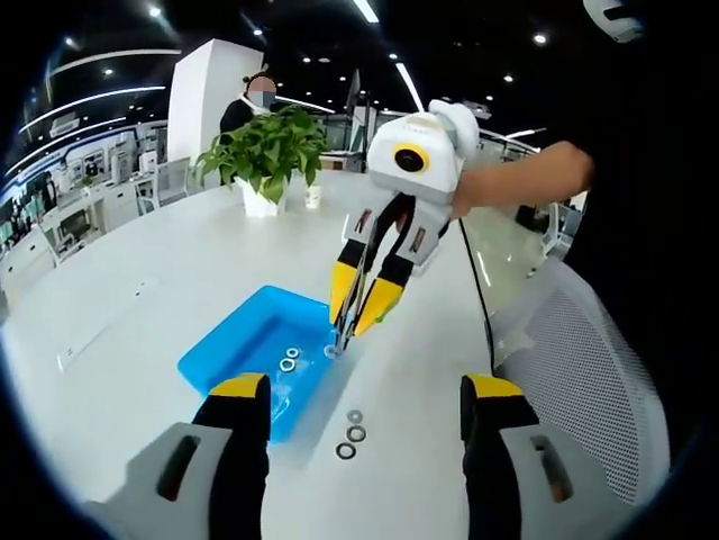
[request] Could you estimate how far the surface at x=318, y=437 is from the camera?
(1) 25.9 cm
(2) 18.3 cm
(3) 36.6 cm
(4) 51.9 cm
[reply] (2) 18.3 cm
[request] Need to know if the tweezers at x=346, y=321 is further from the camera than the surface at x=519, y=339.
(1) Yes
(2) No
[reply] (2) No
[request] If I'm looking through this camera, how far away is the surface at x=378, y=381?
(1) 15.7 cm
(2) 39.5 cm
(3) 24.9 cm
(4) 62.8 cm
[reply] (3) 24.9 cm
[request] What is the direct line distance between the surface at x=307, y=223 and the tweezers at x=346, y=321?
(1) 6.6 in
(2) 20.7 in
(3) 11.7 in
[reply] (2) 20.7 in
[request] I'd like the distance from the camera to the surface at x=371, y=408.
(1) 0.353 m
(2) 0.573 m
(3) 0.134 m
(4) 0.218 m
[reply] (4) 0.218 m
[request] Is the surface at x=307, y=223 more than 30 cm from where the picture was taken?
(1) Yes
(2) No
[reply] (1) Yes
